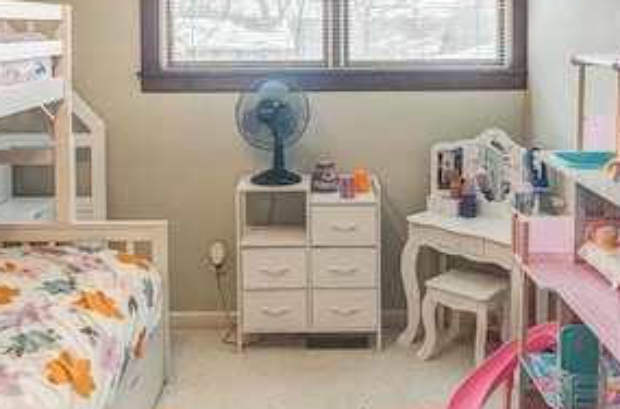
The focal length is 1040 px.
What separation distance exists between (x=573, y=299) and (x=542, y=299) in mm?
1169

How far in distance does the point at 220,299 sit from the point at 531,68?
1.78m

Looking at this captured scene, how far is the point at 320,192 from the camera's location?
14.8 feet

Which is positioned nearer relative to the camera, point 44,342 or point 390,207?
point 44,342

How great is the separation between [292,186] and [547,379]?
1852 millimetres

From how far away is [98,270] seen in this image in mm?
3514

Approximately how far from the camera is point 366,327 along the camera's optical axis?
14.5ft

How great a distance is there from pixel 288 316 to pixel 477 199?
38.4 inches

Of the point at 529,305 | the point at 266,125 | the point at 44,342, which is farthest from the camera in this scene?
the point at 266,125

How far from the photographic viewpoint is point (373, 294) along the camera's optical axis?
4.43 metres

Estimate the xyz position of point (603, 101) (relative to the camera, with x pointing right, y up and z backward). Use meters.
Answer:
(0.98, 0.35, -3.48)

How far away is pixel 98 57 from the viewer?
478 centimetres

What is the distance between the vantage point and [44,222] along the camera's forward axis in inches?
154

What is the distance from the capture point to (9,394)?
2.27 metres

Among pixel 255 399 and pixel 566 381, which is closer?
pixel 566 381

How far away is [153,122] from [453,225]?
148cm

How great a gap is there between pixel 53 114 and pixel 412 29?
168cm

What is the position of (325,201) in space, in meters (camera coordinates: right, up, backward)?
(0.07, 0.01, -4.41)

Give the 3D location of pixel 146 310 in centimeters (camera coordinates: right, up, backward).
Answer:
(-56, -36, -358)

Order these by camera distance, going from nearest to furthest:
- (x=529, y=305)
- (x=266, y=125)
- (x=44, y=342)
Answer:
(x=44, y=342) < (x=529, y=305) < (x=266, y=125)

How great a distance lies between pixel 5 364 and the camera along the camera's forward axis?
2469 mm

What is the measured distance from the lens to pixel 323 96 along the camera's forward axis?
15.8 feet

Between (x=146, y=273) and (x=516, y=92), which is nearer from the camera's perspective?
(x=146, y=273)
